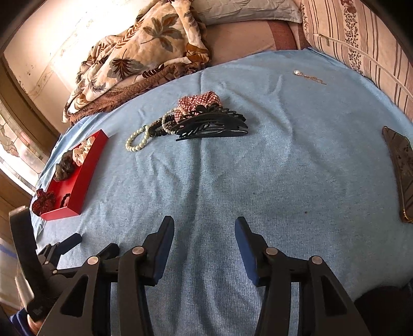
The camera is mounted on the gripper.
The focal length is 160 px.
**Question:** So how far away from us is the spot at pixel (276, 93) in this picture?
**Answer:** ~241 mm

**Question:** So how far away from us is the spot at pixel (104, 174) in this picture?
**Answer:** ~282 mm

**Question:** So how far away from us is the spot at pixel (244, 66) in this picture?
**Answer:** ~355 mm

